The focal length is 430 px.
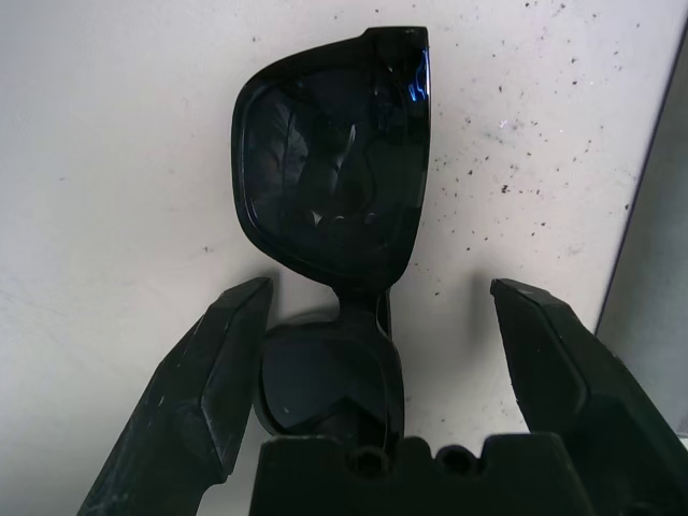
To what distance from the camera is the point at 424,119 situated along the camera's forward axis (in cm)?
10.6

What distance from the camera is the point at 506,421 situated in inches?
6.77

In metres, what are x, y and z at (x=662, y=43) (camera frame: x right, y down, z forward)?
(0.089, -0.059, 0.117)

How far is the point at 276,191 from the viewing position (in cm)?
11.2

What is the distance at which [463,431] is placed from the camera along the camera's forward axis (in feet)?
0.56

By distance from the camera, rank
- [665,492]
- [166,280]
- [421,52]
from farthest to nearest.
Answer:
[166,280]
[421,52]
[665,492]

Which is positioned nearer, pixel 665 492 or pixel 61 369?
pixel 665 492

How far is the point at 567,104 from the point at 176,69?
0.11 meters

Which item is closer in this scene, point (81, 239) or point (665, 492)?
point (665, 492)

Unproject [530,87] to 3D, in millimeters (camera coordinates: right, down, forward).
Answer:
(53, -47, 117)

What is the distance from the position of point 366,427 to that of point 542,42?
0.397ft

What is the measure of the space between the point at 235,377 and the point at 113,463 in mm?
31

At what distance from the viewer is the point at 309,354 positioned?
129 mm

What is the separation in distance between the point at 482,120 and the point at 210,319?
0.09m

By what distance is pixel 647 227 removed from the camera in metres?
0.14

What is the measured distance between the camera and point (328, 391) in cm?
13.1

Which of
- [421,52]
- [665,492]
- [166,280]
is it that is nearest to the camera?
[665,492]

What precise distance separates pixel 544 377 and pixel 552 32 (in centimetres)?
8.9

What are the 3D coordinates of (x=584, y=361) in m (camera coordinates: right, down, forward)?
(0.048, 0.021, 0.082)

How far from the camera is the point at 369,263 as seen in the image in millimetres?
117

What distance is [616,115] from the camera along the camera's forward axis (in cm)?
12.4

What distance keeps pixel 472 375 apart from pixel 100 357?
12.9cm
